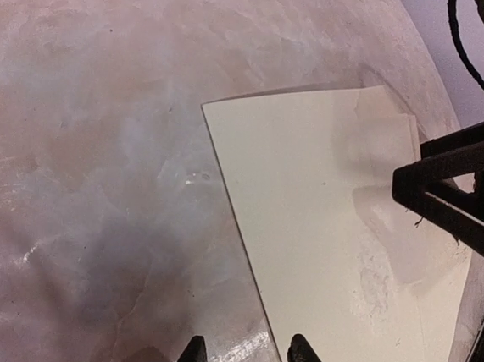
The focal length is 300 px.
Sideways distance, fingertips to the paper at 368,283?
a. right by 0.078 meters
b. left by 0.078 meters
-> a
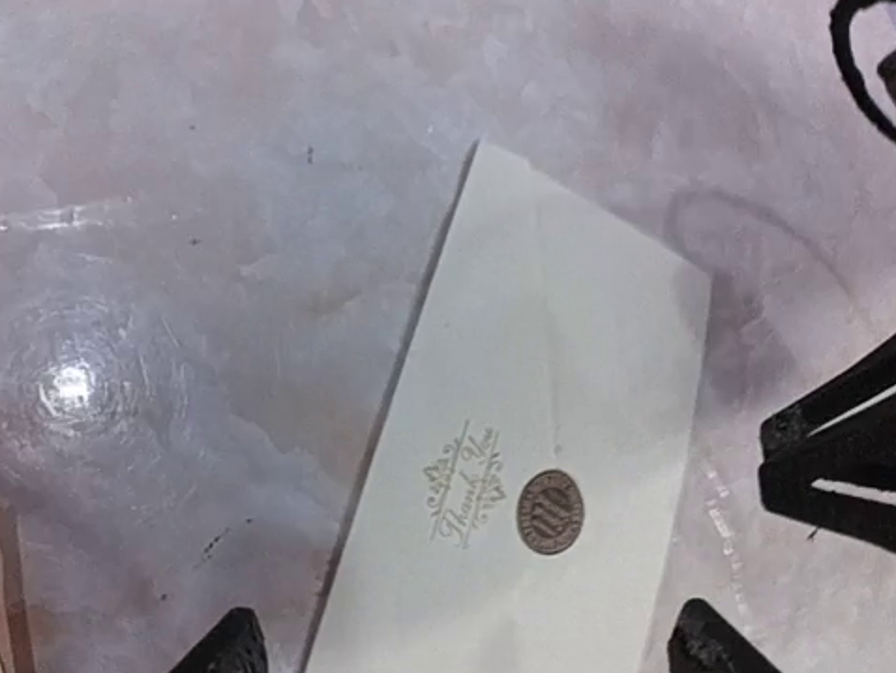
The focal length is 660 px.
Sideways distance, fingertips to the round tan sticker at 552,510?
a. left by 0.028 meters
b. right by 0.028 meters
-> b
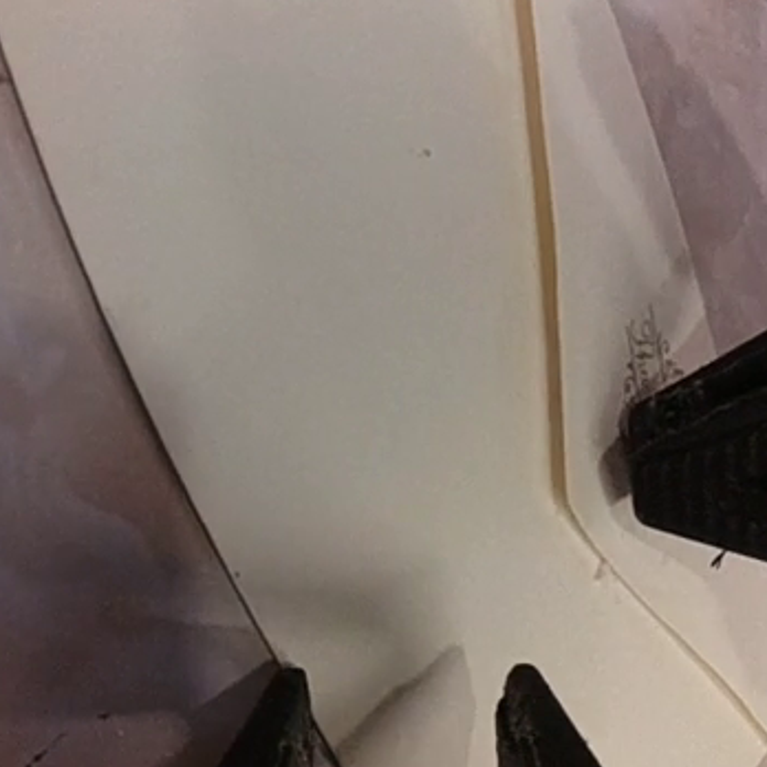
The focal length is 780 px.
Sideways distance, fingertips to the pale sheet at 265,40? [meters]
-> left by 0.019 meters
